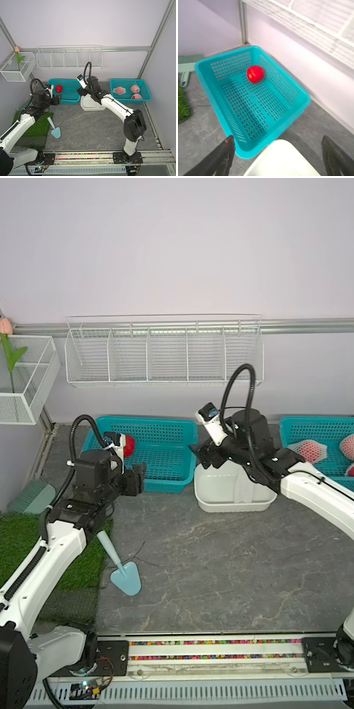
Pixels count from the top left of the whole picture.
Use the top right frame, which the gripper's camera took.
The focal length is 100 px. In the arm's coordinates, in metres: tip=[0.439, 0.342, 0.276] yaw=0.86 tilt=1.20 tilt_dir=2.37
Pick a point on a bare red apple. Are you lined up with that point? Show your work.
Bare red apple: pixel (255, 74)
Going straight down, the gripper lands at: (263, 166)
Error right in the picture ≈ -0.065 m
Error up in the picture ≈ 0.284 m
Picture right, in the arm's axes = (cos(yaw), sin(yaw)) = (cos(0.86), sin(0.86)) = (0.652, 0.758)
Picture up, in the arm's axes = (-sin(yaw), cos(yaw)) = (-0.758, 0.652)
Move = error right · picture right + error up · picture up = -0.065 · (0.652, 0.758) + 0.284 · (-0.758, 0.652) = (-0.258, 0.136) m
New position = tip + move = (0.439, 0.342) + (-0.258, 0.136) = (0.181, 0.478) m
Distance to move = √((-0.258)² + 0.136²) = 0.292 m
Lined up (within 0.02 m)? 0.292 ≥ 0.02, so no
